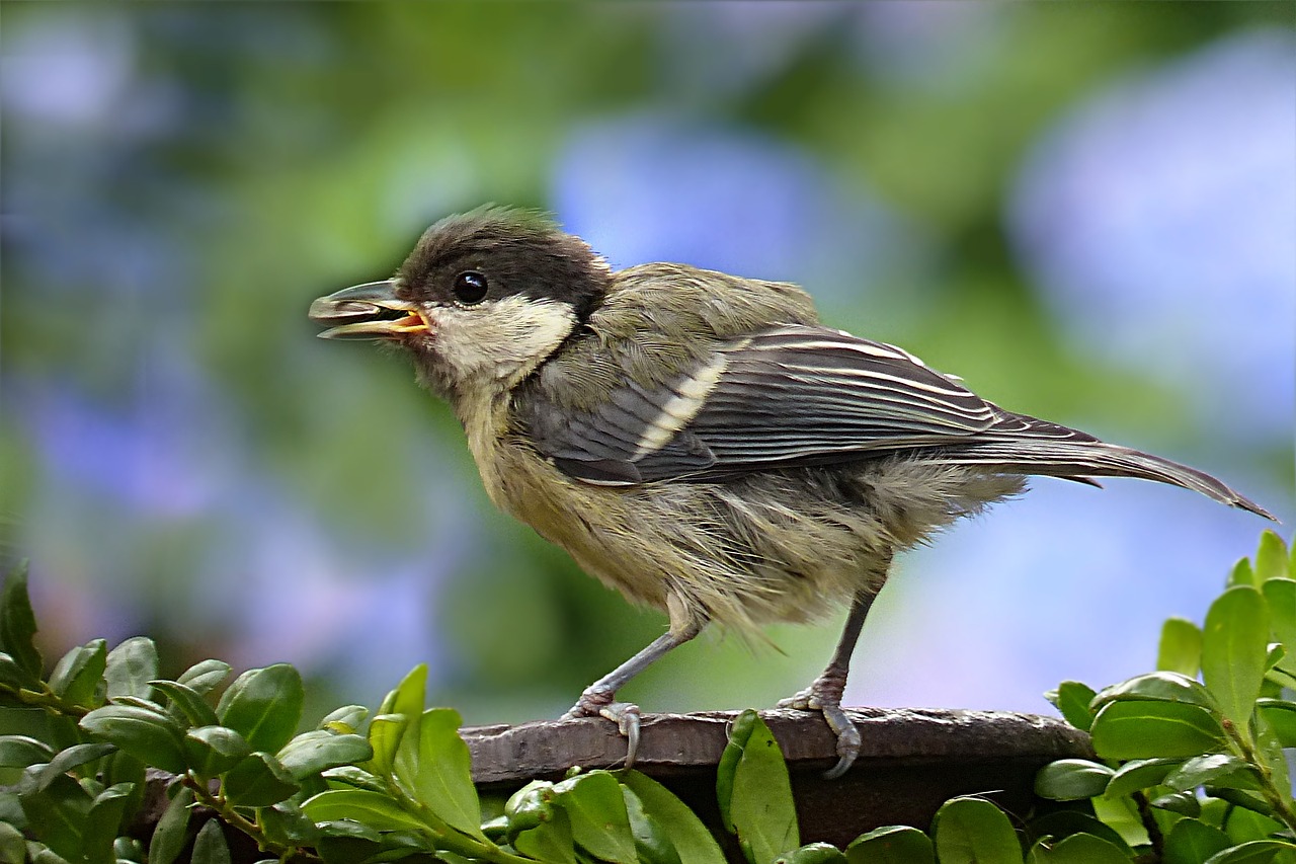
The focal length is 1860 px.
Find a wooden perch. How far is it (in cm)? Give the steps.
Position in the image: (805, 739)
Opposite edges: (473, 756), (1090, 756)
Size in the image = 1090 - 473 = 617 px
Actual size ≈ 8.2 cm
Depth = focal length * actual size / size in the image = 1860 * 8.2 / 617 = 24.7 cm
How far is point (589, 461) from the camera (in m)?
0.321
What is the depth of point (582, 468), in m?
0.321
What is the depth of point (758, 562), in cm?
31.1
